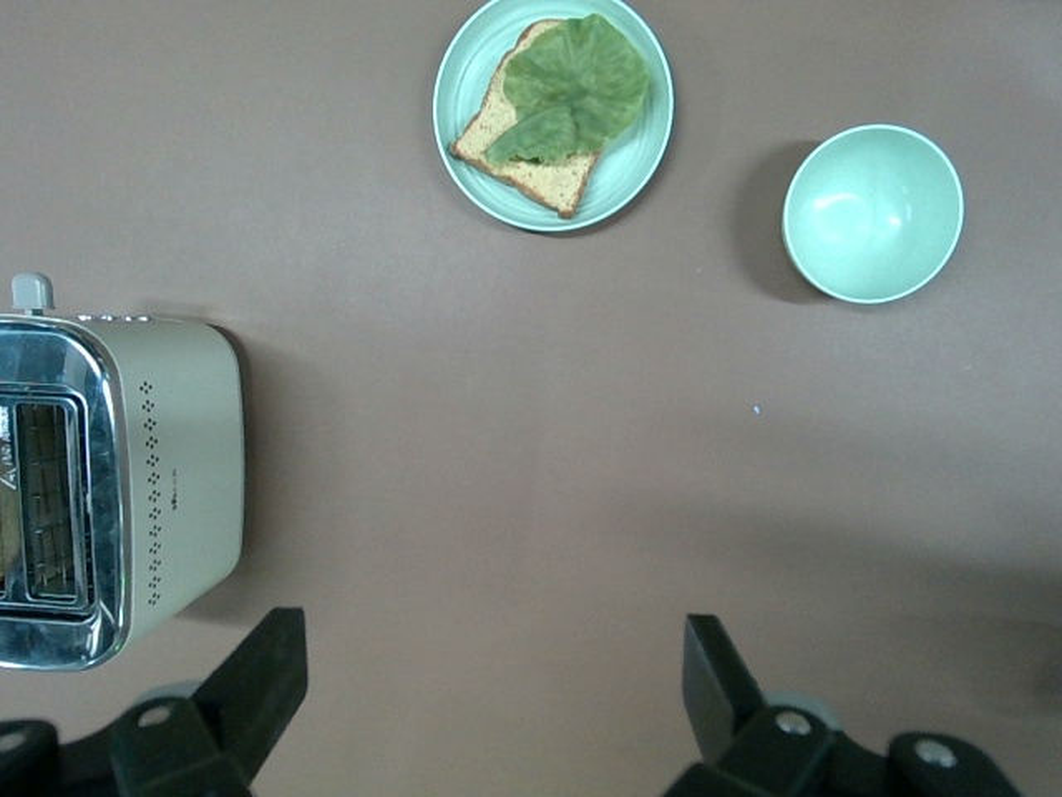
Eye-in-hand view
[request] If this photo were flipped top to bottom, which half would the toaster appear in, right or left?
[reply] Left
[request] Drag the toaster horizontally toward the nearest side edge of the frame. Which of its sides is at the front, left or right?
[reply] Left
